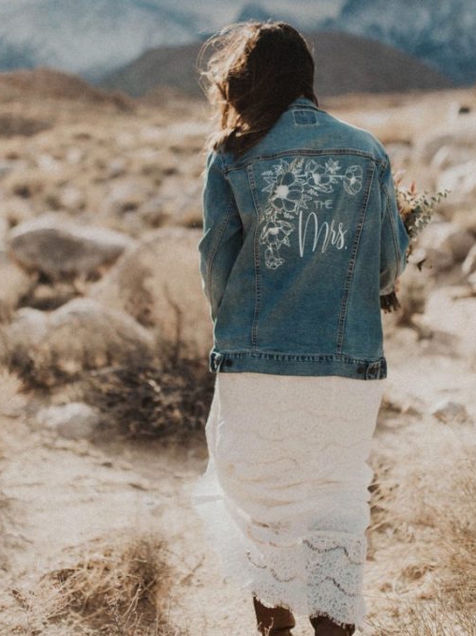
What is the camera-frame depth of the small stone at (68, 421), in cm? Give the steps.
Edge pixels: (36, 421), (100, 421)
Real size across the view ≈ 37.7 cm
Apparent size = 100 - 36 = 64 px
Focal length ≈ 780 px
Depth = focal length * real size / apparent size = 780 * 37.7 / 64 = 459.5 cm
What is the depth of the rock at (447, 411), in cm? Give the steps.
Edge pixels: (431, 413), (467, 413)
Real size across the view ≈ 21.4 cm
Apparent size = 467 - 431 = 36 px
Depth = focal length * real size / apparent size = 780 * 21.4 / 36 = 463.7 cm
